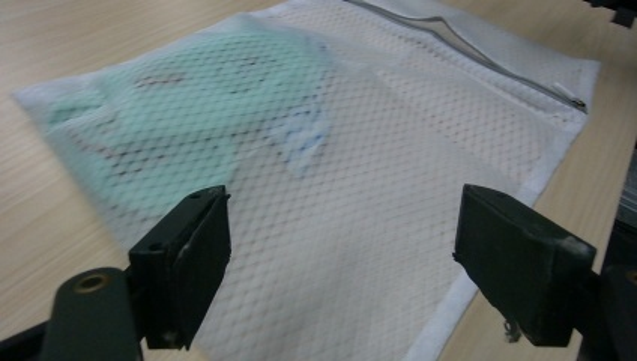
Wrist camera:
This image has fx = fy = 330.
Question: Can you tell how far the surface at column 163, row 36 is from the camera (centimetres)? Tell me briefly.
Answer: The surface at column 163, row 36 sits 28.6 cm from the camera.

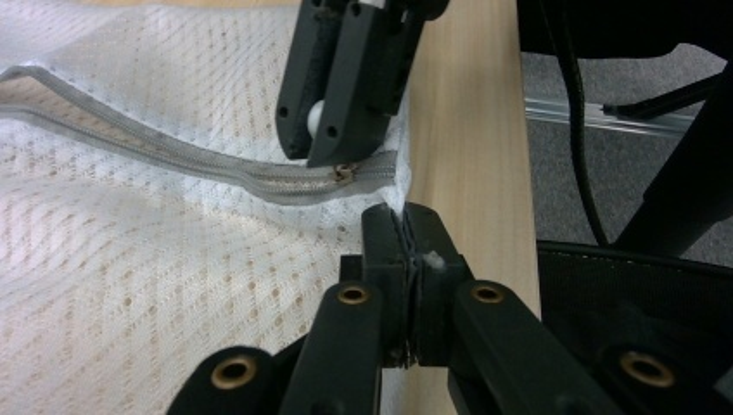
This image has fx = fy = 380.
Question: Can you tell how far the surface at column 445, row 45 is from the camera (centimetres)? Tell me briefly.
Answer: The surface at column 445, row 45 sits 17.9 cm from the camera.

